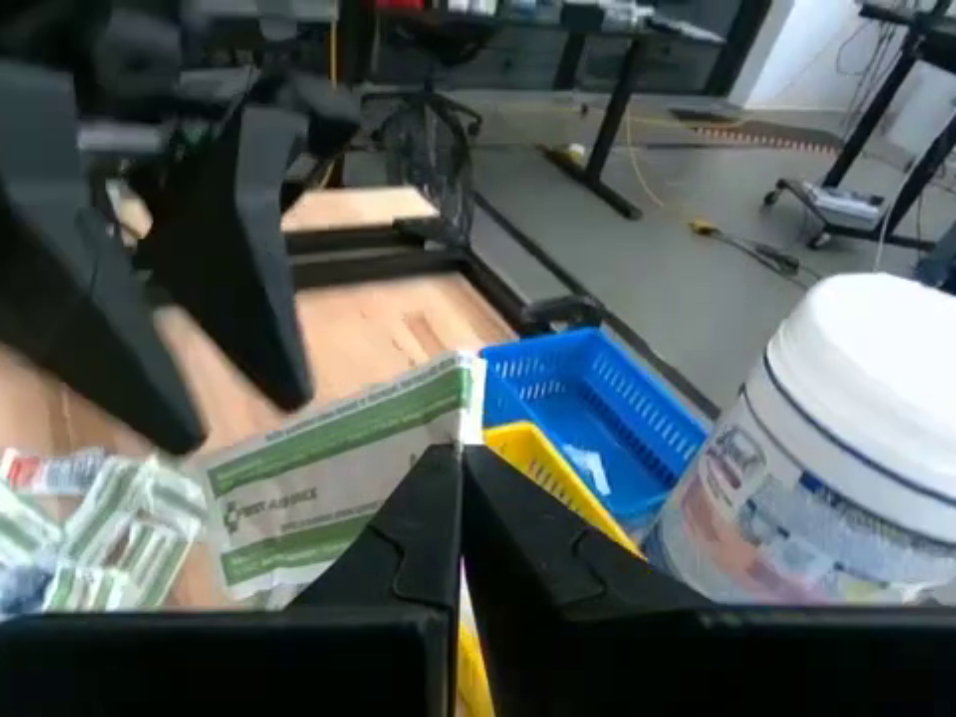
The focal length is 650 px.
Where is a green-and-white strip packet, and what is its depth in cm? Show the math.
Position in the image: (98, 524)
Endpoints: (73, 563), (136, 464)
Span in pixels = sqrt((136 - 73)^2 + (563 - 464)^2) = 117 px
True span: about 6.6 cm
Distance = focal length * true span / span in pixels = 650 * 6.6 / 117 = 36.7 cm
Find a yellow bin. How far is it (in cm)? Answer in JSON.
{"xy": [518, 441], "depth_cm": 39.6}
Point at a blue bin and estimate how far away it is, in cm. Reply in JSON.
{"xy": [566, 381], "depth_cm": 50.9}
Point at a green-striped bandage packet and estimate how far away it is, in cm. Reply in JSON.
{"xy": [4, 524], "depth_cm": 34.1}
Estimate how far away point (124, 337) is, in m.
0.12
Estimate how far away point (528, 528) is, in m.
0.07
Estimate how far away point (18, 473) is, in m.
0.37
